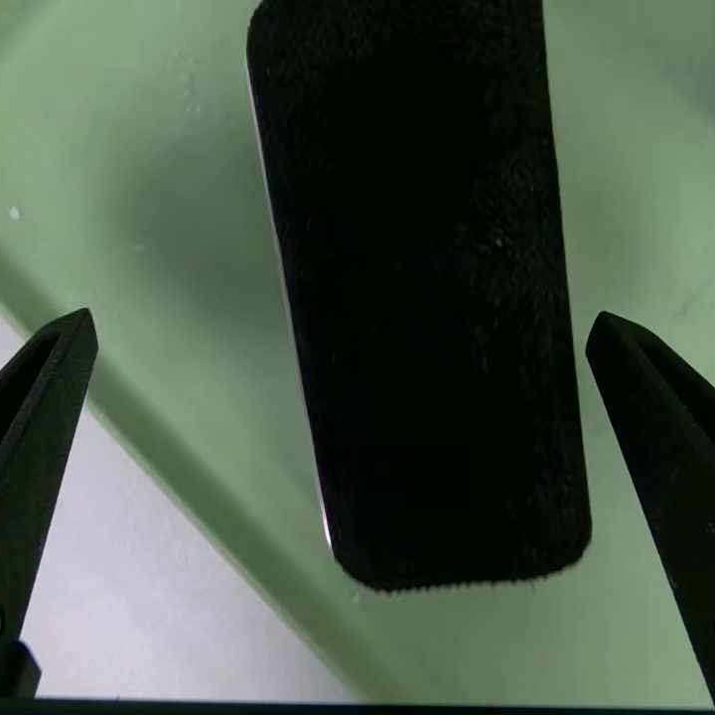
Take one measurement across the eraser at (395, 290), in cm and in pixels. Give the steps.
True size ≈ 5.3 cm
Edge pixels: (287, 301), (566, 273)
Apparent size = √((566 − 287)² + (301 − 273)²) = 280 px
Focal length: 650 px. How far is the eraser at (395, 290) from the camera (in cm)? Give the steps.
Depth = focal length × true size / apparent size = 650 × 5.3 / 280 = 12.3 cm
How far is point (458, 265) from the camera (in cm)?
12.1
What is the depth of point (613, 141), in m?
0.14
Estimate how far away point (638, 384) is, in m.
0.10
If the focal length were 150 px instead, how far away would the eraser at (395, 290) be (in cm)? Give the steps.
Depth = focal length × true size / apparent size = 150 × 5.3 / 280 = 2.8 cm
